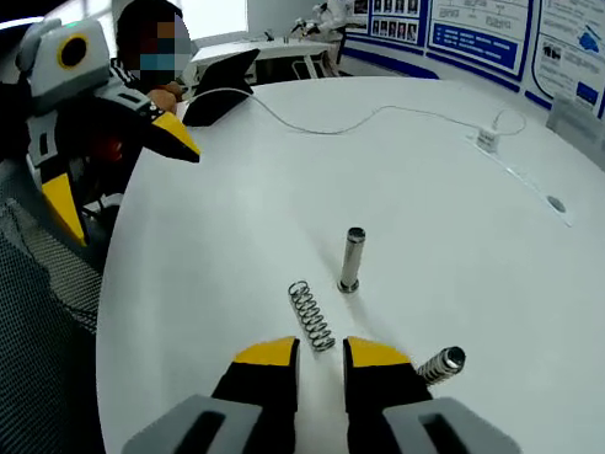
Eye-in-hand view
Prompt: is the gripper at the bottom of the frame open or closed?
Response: It's open, with a gap between the two fingertips.

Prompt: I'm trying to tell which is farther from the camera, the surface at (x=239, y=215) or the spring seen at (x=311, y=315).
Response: surface at (x=239, y=215)

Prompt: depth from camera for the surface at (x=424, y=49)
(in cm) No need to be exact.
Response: 209

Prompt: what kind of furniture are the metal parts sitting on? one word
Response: Table

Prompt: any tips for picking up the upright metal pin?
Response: Grip it gently around the shaft from the sides and lift straight up so it doesn't tip over.

